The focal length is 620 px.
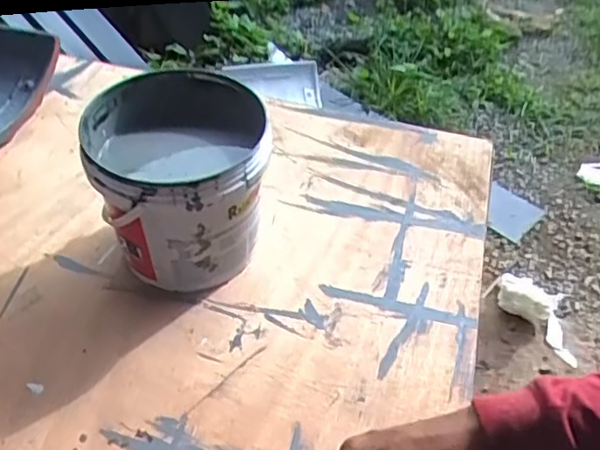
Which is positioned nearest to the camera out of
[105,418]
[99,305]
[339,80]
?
[105,418]

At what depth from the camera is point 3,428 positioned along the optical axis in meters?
0.609

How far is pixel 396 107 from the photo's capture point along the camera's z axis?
231.7 centimetres

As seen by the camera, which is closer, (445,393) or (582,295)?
(445,393)

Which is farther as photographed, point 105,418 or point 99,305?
point 99,305

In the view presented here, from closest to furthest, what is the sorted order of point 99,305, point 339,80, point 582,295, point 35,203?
point 99,305
point 35,203
point 582,295
point 339,80

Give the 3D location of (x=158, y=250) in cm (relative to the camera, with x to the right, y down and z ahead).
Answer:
(-15.2, 2.8, 66.8)

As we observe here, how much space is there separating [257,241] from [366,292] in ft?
0.480

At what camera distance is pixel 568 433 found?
386 mm

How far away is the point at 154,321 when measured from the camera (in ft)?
2.296

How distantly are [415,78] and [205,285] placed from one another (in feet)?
5.648

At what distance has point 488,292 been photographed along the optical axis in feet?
5.719

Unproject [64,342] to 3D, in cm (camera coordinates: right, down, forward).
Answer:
(-25.7, 12.8, 67.6)

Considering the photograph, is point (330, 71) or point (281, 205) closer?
point (281, 205)

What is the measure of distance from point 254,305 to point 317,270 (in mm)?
87

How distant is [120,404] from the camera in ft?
2.050

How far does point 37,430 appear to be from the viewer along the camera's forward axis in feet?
1.988

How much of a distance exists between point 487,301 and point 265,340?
1.158 m

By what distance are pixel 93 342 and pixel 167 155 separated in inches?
8.68

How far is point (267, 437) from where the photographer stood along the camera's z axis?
609 mm

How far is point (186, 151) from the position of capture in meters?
0.681

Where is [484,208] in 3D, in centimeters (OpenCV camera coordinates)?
(25.1, -2.2, 84.3)

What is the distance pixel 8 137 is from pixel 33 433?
0.463 m
